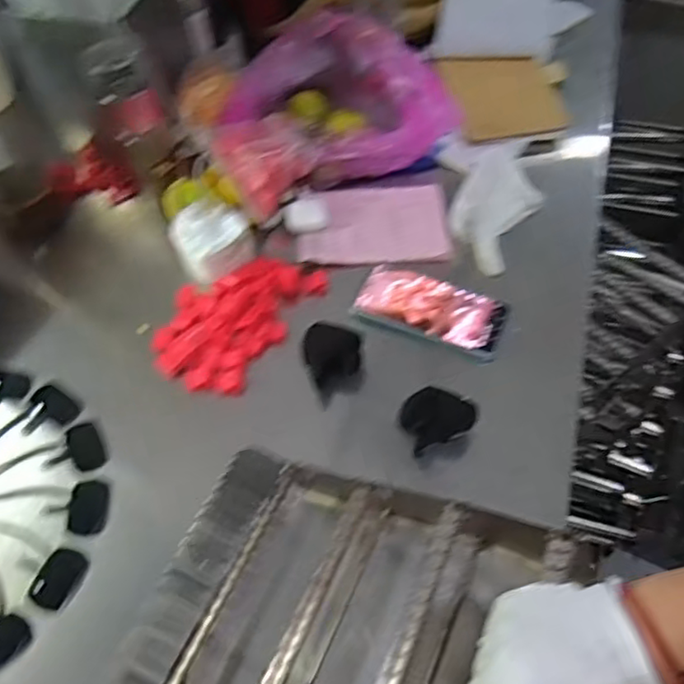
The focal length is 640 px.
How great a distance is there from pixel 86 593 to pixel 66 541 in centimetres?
5.2

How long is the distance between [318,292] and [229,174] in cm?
19.6

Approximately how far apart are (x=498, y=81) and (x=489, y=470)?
0.554 meters

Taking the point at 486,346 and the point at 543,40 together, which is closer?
the point at 486,346

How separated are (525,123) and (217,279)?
46.0 cm

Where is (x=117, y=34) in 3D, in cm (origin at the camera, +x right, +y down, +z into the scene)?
(-24.5, -33.5, 72.4)

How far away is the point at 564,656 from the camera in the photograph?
0.330 m

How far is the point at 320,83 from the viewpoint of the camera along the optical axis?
90.9 cm

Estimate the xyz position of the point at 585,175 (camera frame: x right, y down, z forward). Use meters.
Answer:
(0.307, -0.208, 0.820)

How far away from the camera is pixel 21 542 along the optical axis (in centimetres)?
58.7

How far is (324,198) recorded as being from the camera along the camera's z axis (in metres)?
0.796

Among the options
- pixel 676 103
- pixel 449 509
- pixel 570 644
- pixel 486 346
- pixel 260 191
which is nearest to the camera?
pixel 570 644

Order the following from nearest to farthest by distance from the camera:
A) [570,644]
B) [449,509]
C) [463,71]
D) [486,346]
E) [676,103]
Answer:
[570,644] < [449,509] < [486,346] < [463,71] < [676,103]

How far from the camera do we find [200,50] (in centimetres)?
89.4

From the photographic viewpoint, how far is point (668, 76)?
127.1 centimetres

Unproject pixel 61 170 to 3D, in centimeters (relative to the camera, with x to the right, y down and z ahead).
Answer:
(-36.6, -22.3, 85.8)

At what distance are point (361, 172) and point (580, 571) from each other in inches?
34.74

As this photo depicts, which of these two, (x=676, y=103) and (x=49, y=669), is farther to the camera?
(x=676, y=103)

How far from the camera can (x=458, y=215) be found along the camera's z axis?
2.488 ft

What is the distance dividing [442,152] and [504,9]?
241 mm

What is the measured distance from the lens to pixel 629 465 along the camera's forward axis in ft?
3.241

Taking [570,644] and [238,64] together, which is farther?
[238,64]

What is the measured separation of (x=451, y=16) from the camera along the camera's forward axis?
925mm
